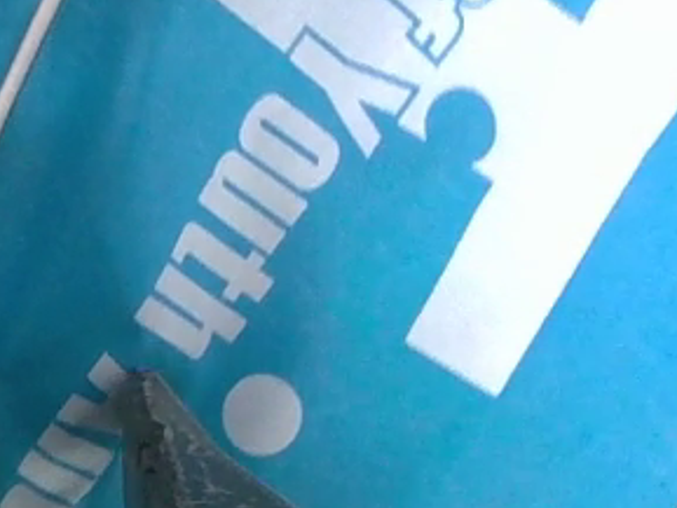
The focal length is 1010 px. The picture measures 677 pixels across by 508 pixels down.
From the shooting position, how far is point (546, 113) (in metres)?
0.171

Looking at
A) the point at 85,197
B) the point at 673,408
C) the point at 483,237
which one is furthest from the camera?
the point at 673,408

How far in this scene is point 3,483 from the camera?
144 millimetres

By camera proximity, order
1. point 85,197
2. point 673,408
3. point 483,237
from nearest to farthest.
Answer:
point 85,197 → point 483,237 → point 673,408

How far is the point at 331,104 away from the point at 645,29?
5.5 cm

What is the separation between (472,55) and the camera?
6.37 inches

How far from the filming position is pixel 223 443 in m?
0.159

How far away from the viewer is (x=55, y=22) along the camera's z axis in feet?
0.431

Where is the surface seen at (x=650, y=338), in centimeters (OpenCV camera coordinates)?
(5.1, 1.5, 19.1)

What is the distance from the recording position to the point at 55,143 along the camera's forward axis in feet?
0.445

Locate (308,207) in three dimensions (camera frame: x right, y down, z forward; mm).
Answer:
(-5, -7, 154)

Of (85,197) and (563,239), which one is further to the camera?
(563,239)

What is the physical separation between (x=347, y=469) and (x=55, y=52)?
84mm

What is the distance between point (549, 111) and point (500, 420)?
0.053m

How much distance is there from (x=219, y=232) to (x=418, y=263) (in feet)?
0.116

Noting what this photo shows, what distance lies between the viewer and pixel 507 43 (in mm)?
164

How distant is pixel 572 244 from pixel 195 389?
68mm

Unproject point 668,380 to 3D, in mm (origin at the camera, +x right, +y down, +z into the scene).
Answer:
(55, 22, 194)

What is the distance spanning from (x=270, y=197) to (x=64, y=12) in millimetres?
40

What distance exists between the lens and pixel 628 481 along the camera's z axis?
196 millimetres

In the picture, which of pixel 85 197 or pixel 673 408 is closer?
pixel 85 197

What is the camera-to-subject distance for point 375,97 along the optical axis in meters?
0.155
